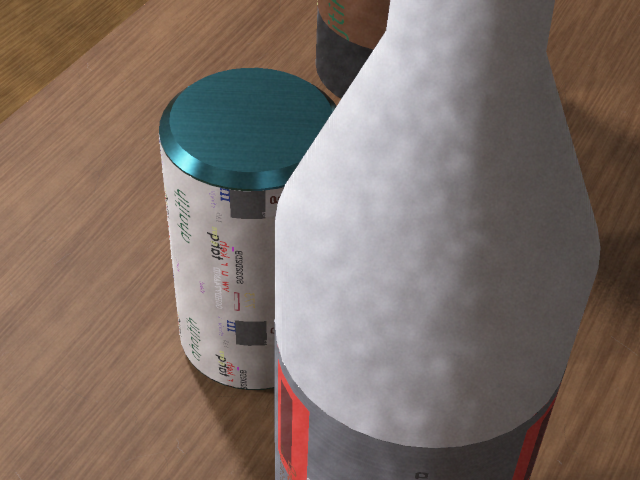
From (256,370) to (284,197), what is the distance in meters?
0.190

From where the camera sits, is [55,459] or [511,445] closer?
[511,445]

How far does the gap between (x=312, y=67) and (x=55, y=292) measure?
0.207m

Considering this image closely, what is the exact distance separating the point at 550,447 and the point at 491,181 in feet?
0.803

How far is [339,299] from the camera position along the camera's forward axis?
22.4 cm

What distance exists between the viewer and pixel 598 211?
0.520m

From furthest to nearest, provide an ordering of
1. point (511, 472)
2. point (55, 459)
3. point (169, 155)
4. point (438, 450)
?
point (55, 459) > point (169, 155) > point (511, 472) > point (438, 450)

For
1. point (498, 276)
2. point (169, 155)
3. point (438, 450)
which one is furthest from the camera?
point (169, 155)

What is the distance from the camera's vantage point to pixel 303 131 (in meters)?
0.367

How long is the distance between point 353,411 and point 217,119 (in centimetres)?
15.7

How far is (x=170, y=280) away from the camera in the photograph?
480 millimetres

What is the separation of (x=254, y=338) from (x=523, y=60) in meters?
0.233

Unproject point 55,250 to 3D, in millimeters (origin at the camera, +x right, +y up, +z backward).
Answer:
(-124, -5, -491)

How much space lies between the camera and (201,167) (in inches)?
13.96

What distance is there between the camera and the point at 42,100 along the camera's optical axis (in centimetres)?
56.7

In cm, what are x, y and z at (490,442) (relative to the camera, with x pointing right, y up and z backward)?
(4.0, -4.8, -24.9)

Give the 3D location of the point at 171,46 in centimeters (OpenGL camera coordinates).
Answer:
(-8.6, 11.2, -60.5)

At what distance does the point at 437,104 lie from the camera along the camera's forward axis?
0.200 metres

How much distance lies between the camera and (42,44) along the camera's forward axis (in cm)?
217.5

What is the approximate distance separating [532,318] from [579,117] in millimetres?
372

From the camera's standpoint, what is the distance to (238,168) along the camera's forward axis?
0.353m

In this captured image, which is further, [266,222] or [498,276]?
[266,222]

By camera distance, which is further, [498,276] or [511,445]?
[511,445]
